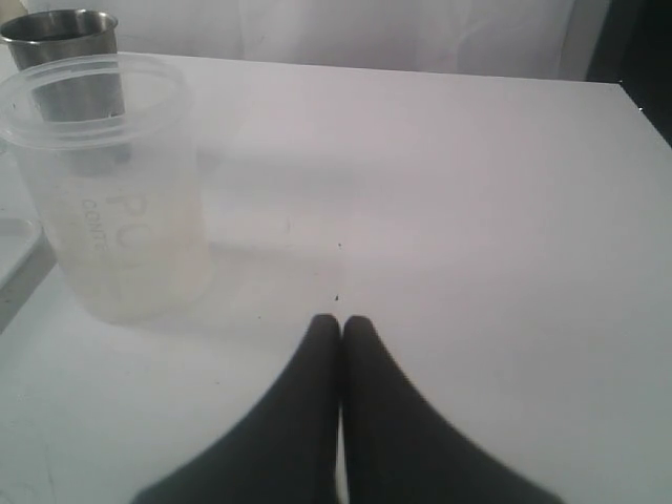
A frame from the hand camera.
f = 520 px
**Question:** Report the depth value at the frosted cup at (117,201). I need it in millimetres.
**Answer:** 264

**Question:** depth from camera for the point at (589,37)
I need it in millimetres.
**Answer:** 698

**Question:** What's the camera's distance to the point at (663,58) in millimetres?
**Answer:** 704

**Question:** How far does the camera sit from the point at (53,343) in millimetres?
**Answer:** 310

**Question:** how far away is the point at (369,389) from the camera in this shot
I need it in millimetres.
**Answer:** 85

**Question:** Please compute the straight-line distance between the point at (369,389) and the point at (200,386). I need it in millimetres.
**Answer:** 226

